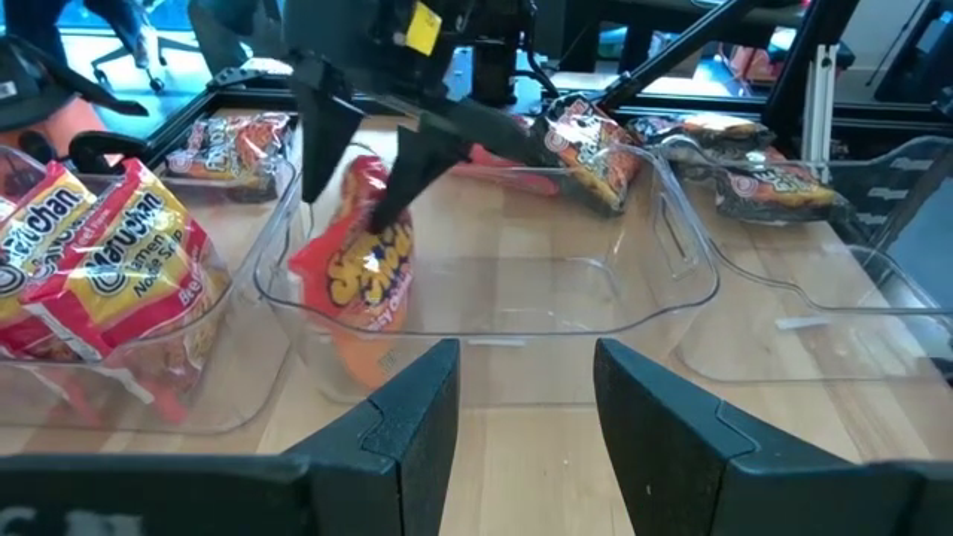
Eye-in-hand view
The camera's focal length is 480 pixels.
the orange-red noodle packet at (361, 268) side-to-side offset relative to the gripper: left: 3 inches
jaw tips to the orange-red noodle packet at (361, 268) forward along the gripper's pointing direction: 7 inches
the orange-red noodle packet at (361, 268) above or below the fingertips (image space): above
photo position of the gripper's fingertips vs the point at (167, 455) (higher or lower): higher
